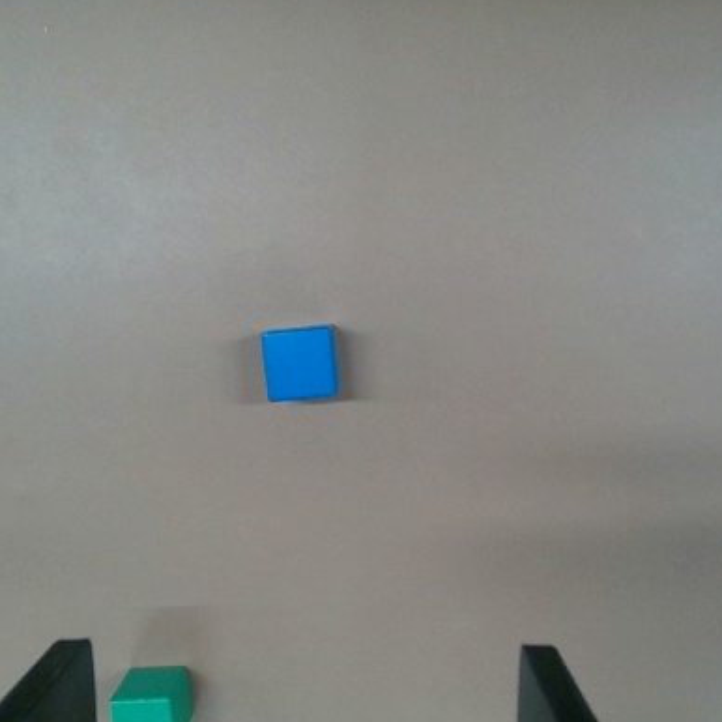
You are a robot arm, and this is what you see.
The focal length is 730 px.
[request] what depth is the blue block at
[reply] 517 millimetres.
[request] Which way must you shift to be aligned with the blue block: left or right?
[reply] Left.
